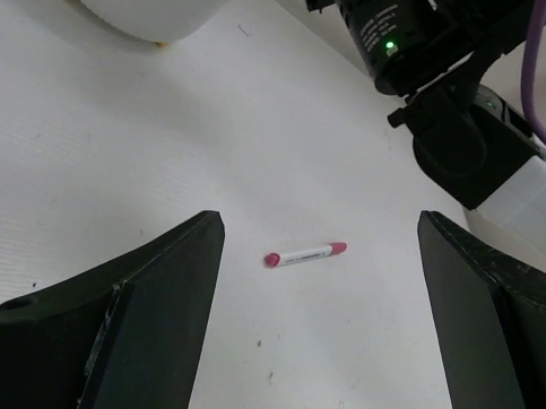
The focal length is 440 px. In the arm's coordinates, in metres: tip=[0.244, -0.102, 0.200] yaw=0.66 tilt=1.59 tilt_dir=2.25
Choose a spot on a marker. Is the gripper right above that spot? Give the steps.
Marker: pixel (274, 260)
Going straight down, the gripper lands at: (59, 353)
Offset right in the picture ≈ 0.147 m
Offset up in the picture ≈ 0.120 m
Picture right, in the arm's axes = (cos(yaw), sin(yaw)) = (cos(0.66), sin(0.66)) = (0.790, 0.613)
Picture up, in the arm's axes = (-sin(yaw), cos(yaw)) = (-0.613, 0.790)
Move = offset right × picture right + offset up × picture up = 0.147 × (0.790, 0.613) + 0.120 × (-0.613, 0.790) = (0.043, 0.185) m
Goal = tip + move = (0.244, -0.102) + (0.043, 0.185) = (0.287, 0.083) m
Length of the move = √(0.043² + 0.185²) = 0.190 m
Lined up (within 0.02 m)? 0.190 ≥ 0.02, so no
